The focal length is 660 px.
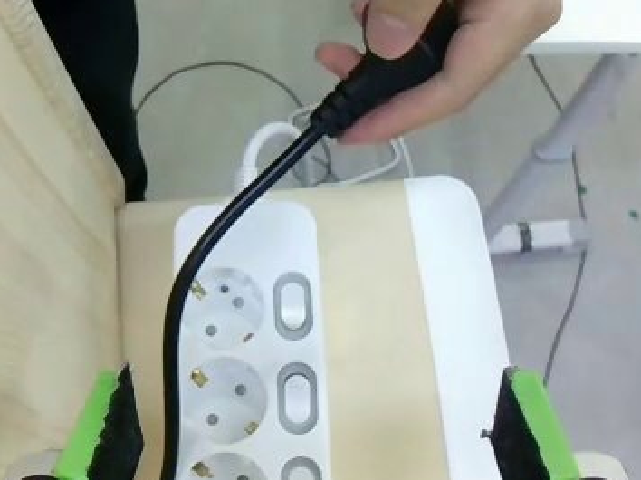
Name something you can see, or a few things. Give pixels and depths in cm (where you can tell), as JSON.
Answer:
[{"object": "cable", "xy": [169, 379]}, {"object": "power strip", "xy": [247, 388], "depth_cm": 28.1}]

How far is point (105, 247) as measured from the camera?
35.2 centimetres

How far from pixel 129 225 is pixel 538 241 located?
1.118 metres

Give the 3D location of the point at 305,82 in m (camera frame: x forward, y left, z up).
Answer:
(1.434, 0.033, 0.351)

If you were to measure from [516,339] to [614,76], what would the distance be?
0.708m

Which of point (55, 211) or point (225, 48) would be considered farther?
point (225, 48)

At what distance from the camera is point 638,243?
1374mm

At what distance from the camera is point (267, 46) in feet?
4.796

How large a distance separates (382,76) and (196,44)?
133.7 cm

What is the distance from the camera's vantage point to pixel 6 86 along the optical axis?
22.0 centimetres

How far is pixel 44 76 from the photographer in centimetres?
25.5

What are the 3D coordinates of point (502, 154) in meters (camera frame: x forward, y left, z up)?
(1.425, -0.409, 0.187)

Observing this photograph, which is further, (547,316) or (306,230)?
(547,316)

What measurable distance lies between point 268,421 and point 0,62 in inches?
7.18

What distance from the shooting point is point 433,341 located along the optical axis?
12.96 inches

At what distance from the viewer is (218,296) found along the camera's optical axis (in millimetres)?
294

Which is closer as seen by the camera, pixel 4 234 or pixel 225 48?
pixel 4 234

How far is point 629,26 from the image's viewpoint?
48.4 centimetres
